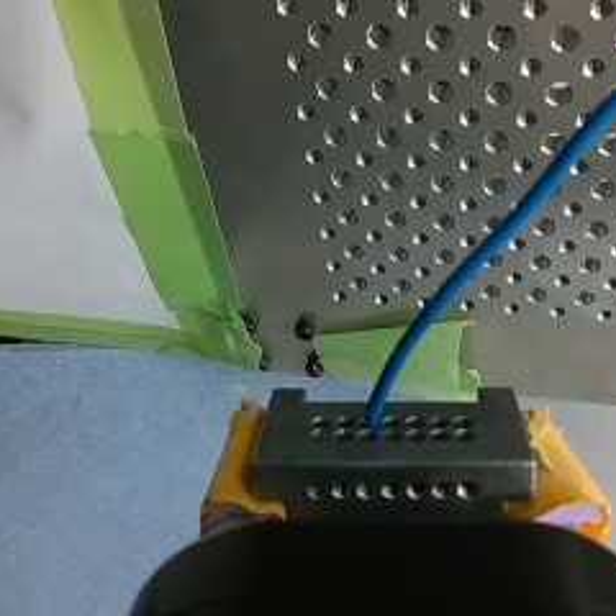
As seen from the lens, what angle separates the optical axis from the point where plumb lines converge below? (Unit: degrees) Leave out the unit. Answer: 48
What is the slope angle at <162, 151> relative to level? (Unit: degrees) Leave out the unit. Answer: 5
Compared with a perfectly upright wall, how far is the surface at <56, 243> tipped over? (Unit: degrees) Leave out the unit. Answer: 85
